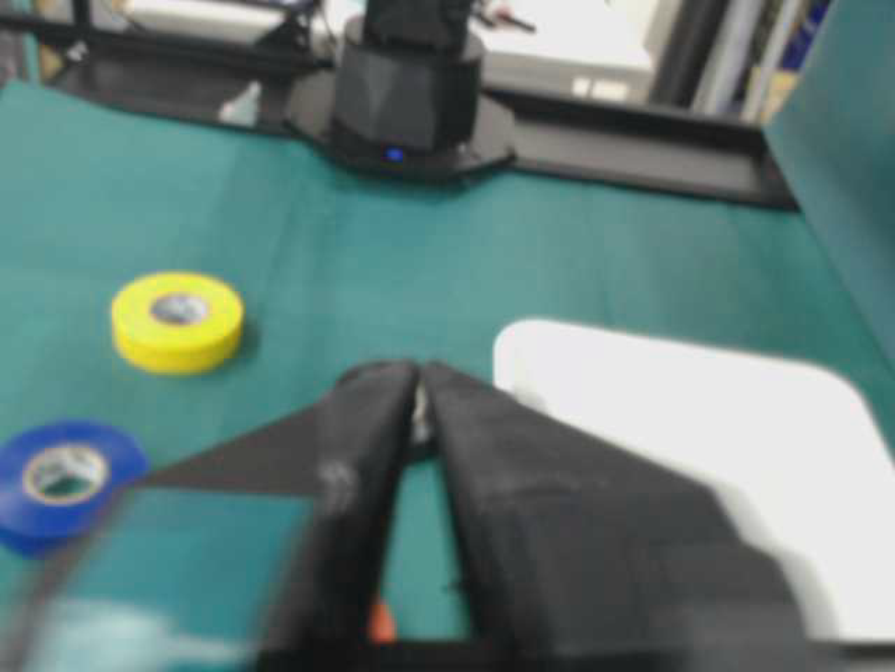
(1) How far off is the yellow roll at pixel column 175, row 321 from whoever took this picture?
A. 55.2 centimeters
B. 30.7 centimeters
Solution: A
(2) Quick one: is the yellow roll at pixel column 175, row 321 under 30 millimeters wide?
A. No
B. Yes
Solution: A
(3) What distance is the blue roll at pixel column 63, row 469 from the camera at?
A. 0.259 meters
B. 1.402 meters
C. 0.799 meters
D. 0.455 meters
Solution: D
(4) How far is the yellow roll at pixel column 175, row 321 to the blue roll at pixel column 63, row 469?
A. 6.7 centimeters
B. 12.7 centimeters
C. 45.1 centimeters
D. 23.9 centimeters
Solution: B
